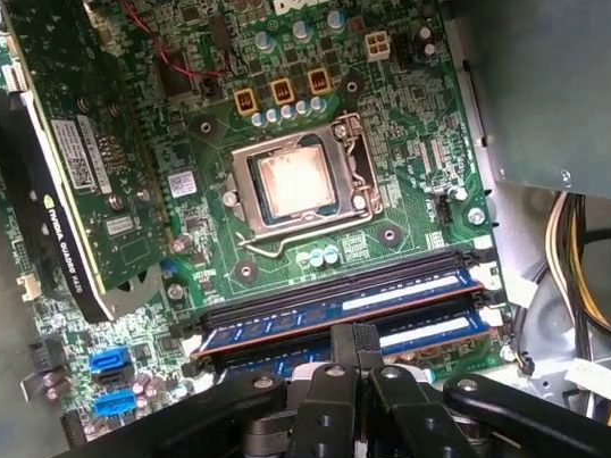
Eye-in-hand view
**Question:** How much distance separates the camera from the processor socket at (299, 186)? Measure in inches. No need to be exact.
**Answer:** I'd estimate 9 inches.

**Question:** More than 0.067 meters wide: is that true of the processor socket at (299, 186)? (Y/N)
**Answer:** N

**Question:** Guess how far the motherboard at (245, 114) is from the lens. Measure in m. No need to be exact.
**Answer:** Depth: 0.22 meters.

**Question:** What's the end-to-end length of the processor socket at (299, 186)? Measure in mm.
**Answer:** Roughly 72 millimeters at its longest.

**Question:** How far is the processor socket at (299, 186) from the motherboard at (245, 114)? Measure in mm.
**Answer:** I get 44 millimeters.

